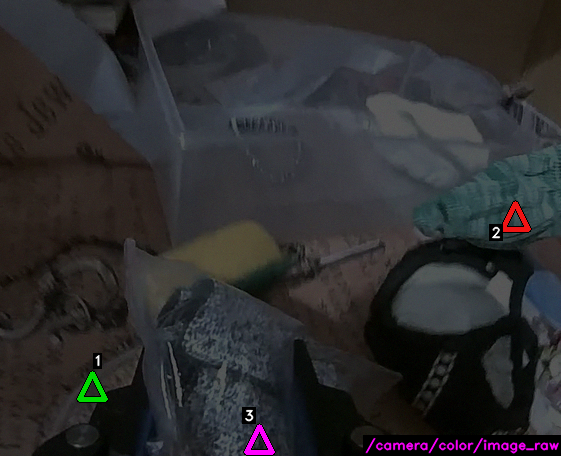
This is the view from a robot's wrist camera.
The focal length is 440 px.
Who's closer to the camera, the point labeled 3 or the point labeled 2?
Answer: The point labeled 3
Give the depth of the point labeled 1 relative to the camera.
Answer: 152 mm
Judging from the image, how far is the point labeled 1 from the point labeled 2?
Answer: 180 mm
